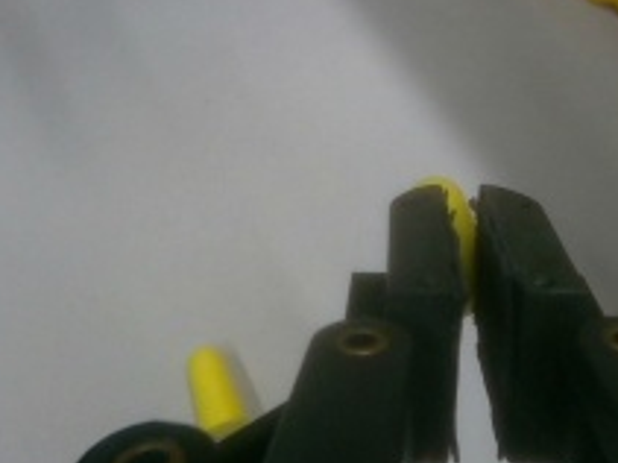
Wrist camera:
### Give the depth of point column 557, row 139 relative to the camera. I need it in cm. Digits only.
21.4

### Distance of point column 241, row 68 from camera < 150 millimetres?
no

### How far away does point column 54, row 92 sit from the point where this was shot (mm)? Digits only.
246

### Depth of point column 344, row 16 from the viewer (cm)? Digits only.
25.0

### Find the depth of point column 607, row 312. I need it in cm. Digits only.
18.5

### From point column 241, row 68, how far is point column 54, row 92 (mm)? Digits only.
68

